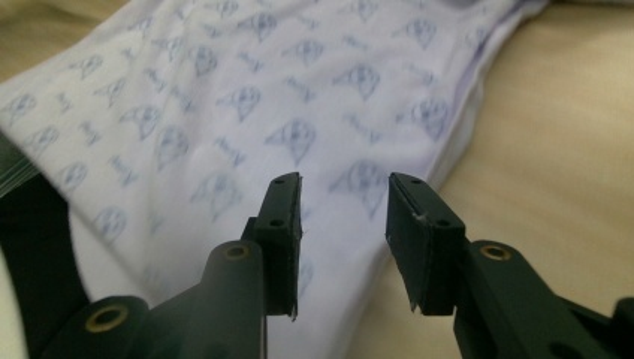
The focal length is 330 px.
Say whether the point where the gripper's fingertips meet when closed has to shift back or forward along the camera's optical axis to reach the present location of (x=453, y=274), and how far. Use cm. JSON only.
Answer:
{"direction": "back", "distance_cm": 4.0}

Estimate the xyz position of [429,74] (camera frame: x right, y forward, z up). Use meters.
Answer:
(0.072, 0.205, 0.066)

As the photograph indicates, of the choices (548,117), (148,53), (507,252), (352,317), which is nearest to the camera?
(507,252)

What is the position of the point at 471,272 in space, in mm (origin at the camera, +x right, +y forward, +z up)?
(31, 65, -19)

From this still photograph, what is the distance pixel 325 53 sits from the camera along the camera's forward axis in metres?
0.225

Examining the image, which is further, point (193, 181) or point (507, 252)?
point (193, 181)

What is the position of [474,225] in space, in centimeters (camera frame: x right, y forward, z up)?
(7.9, 16.1, -2.3)

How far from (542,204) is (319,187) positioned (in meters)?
0.111

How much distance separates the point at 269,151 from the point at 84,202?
0.380 feet

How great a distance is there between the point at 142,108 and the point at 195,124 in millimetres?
50

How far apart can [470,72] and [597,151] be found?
0.080m

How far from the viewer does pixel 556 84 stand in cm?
19.4

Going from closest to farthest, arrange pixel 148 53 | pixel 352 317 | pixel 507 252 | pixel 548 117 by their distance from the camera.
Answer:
pixel 507 252 < pixel 352 317 < pixel 548 117 < pixel 148 53

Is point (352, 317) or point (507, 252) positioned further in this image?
point (352, 317)

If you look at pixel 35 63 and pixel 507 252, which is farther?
pixel 35 63

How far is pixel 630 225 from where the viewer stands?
14.8 centimetres

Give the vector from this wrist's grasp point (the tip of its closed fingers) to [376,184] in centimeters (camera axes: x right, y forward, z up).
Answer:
(2.2, 5.4, 0.4)

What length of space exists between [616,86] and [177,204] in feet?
0.855

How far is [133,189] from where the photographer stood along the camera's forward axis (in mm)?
194

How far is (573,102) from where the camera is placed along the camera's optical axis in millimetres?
186

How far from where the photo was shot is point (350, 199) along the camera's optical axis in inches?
6.45

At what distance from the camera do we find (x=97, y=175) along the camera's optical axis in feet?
0.663

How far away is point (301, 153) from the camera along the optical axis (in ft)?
0.604

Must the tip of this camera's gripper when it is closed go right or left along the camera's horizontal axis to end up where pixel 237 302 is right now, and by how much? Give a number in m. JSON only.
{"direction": "left", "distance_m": 0.022}

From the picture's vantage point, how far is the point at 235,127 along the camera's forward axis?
20.1 centimetres

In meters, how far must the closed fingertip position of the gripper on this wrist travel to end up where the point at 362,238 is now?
0.042

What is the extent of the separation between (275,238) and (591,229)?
0.157 meters
